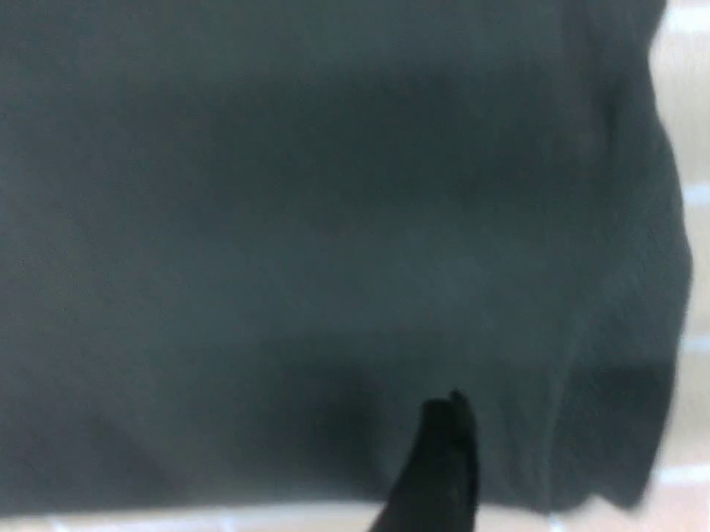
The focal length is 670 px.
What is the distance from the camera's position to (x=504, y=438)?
6.79 inches

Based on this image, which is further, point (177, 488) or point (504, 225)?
point (177, 488)

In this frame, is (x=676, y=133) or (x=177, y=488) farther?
(x=177, y=488)

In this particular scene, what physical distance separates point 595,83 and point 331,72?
5.9 centimetres

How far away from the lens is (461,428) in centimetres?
10.2

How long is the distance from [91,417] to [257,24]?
10.5 centimetres

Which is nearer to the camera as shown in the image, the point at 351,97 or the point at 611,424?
the point at 351,97

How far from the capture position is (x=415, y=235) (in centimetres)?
15.8

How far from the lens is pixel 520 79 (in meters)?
0.146

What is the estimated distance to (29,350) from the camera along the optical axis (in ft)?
0.556

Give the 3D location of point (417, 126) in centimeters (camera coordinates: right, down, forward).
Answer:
(1.4, -3.1, 14.9)

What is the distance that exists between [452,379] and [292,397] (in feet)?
0.134

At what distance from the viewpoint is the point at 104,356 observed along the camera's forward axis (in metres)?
0.169

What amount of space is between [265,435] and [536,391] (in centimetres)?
7.1

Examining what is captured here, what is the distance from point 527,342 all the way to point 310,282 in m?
0.056

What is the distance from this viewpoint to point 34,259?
0.533ft

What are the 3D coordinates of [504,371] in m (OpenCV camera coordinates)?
(0.038, 0.027, 0.167)

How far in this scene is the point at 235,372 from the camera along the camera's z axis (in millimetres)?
170

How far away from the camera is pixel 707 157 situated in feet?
0.500

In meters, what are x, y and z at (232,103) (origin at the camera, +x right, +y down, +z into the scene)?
(-0.026, -0.035, 0.149)

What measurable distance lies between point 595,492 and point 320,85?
12.7 centimetres
